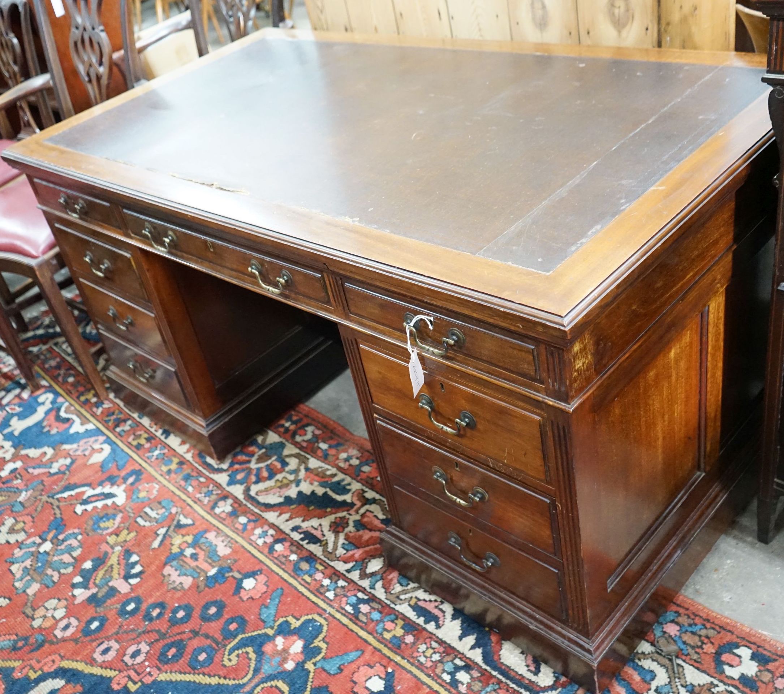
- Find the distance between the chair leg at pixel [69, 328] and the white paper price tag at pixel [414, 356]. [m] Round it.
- 1.6 m
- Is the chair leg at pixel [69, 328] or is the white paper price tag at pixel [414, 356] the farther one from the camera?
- The chair leg, I'd say.
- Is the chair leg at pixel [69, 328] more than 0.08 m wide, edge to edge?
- No
